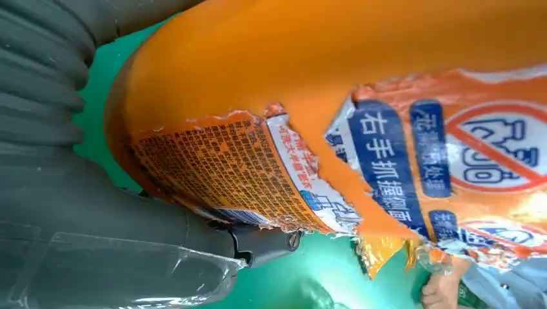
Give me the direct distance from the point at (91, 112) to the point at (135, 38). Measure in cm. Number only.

5.5

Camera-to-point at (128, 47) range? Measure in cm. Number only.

17.6

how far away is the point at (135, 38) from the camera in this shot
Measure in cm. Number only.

17.7

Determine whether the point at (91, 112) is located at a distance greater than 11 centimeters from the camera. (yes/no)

yes

